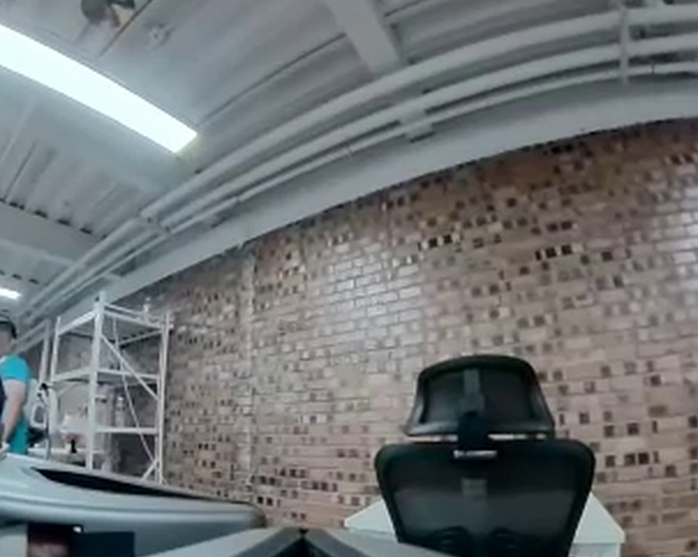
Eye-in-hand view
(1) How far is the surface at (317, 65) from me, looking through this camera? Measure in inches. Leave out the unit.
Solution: 75.5
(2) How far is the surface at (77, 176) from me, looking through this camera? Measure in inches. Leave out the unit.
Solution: 92.5
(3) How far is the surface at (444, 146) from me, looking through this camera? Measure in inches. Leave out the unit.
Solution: 77.6
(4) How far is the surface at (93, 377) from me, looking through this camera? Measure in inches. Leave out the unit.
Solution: 74.4
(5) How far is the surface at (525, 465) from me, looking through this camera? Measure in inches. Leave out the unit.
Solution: 25.7
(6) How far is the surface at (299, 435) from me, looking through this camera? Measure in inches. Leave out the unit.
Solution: 69.2
